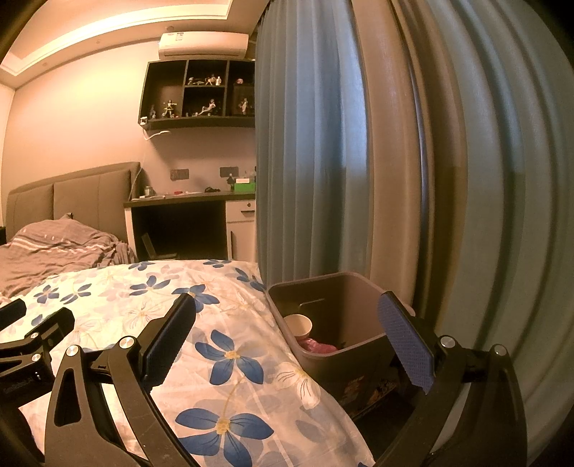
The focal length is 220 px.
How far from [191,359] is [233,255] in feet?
4.321

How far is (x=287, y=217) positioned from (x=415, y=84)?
785 mm

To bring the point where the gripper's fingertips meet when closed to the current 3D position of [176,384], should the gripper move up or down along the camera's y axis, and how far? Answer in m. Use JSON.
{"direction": "down", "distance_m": 0.138}

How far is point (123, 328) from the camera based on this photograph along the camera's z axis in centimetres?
25.2

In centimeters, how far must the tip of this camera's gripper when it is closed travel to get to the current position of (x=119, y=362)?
9.8

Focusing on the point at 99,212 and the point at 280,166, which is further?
the point at 99,212

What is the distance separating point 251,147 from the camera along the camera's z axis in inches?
76.35

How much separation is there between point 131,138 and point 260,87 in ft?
3.981

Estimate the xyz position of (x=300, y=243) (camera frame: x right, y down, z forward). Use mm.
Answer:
(59, 33, 923)

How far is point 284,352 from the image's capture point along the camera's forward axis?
11.78 inches

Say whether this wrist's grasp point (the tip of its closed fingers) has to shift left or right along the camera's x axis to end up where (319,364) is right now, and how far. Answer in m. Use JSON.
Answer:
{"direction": "right", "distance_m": 0.044}

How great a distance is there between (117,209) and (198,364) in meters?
1.666

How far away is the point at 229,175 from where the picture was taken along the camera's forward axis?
6.347 feet

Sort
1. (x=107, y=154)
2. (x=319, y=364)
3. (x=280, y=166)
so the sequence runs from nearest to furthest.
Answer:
1. (x=319, y=364)
2. (x=280, y=166)
3. (x=107, y=154)

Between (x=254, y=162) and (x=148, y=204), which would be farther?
(x=254, y=162)

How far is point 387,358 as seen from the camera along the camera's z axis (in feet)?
1.076

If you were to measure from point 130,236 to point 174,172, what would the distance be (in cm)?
75.6

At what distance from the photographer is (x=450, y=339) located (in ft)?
0.201

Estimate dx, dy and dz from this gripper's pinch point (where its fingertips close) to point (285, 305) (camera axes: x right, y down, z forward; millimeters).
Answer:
(-3, 118, 346)

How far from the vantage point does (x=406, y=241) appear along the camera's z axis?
43.9cm

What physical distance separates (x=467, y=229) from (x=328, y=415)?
440 mm

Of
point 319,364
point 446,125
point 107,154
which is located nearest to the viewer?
point 319,364

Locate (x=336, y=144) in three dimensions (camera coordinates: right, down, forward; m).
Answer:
(0.177, -0.318, 0.721)

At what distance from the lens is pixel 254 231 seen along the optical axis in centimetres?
152.6

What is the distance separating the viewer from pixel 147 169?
1615 mm

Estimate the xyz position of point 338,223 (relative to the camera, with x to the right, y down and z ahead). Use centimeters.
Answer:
(19.4, -4.1, 79.7)

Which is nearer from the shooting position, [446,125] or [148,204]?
[446,125]
